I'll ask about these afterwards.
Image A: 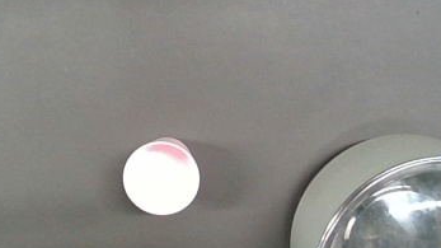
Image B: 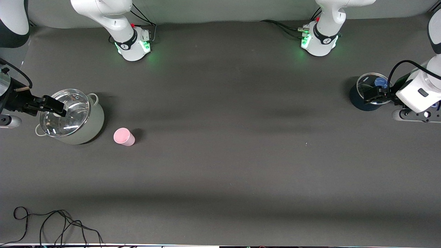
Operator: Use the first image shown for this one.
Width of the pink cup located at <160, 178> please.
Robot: 7.5 cm
